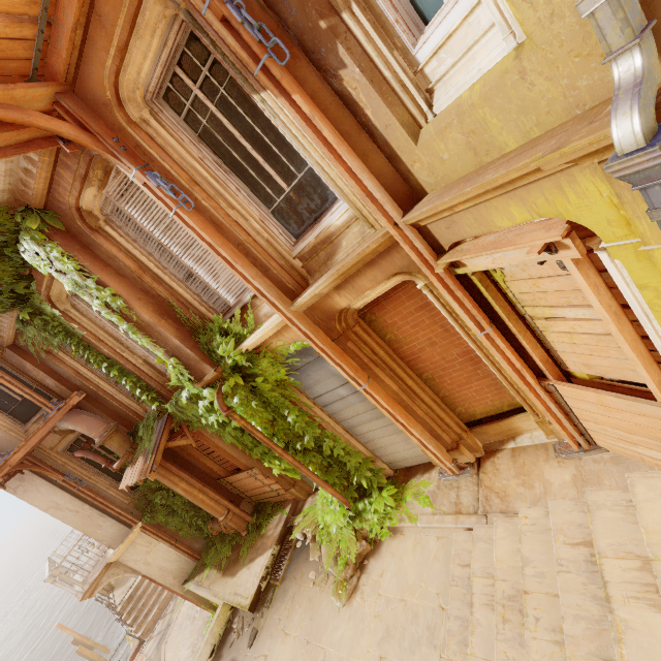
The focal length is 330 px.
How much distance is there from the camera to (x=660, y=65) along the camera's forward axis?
64.3 inches

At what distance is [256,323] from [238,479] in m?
6.25

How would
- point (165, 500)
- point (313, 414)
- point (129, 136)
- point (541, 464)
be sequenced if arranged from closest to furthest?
1. point (129, 136)
2. point (541, 464)
3. point (313, 414)
4. point (165, 500)

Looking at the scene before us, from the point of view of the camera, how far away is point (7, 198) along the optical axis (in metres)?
5.33

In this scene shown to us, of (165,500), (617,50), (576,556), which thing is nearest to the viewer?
(617,50)

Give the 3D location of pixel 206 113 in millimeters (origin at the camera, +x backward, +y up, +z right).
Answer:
(-4332, 2850, -1631)

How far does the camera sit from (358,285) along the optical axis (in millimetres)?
4707

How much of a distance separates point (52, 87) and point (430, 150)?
4.45 m

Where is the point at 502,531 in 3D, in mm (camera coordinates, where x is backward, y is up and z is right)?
(-4723, -2870, 2457)

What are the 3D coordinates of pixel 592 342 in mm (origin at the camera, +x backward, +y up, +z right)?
(-3717, -134, 2944)

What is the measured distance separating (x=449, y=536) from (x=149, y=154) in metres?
7.64

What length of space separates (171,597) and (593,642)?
18.3 metres

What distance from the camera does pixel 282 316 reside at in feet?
17.0

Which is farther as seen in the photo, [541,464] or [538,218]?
[541,464]

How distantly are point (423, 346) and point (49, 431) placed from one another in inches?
429

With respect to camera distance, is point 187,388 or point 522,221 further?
point 187,388

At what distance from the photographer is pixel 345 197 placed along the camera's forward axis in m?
4.18

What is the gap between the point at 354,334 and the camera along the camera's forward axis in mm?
5488

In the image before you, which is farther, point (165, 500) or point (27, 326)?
point (165, 500)

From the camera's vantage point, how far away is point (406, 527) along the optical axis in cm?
658

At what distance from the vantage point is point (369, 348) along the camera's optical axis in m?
5.59

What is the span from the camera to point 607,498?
3.58 meters

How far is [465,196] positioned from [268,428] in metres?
5.91
